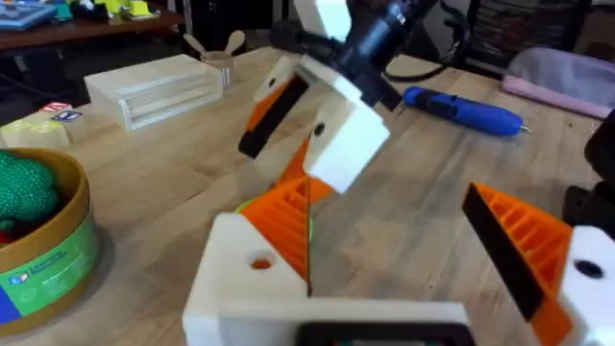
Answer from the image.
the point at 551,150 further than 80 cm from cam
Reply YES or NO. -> NO.
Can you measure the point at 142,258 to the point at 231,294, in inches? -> 11.8
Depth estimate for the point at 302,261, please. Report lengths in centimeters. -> 11.4
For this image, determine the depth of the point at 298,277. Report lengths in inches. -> 4.1
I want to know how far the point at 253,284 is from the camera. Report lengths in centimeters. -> 9.9
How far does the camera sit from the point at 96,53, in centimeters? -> 298.3
